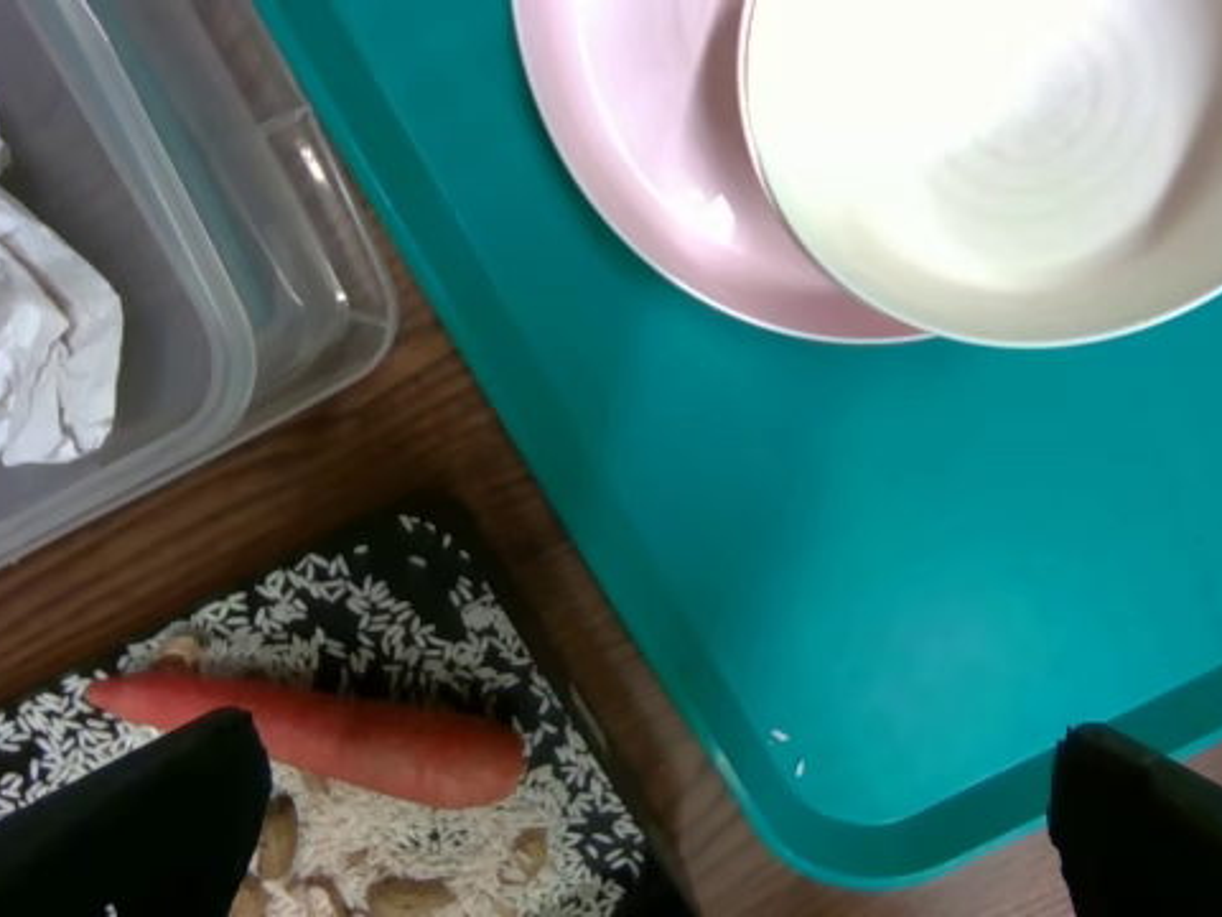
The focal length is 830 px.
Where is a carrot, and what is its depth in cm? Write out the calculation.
Location: (431, 755)
Endpoints: (113, 677), (518, 778)
Size in pixels = √((518 - 113)² + (778 - 677)²) = 417 px
True size ≈ 13.0 cm
Depth = focal length · true size / size in pixels = 830 · 13.0 / 417 = 25.9 cm
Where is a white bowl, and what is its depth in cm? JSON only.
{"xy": [1047, 233], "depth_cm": 20.6}
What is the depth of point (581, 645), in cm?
27.2
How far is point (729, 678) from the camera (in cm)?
27.2
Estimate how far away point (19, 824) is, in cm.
6.5
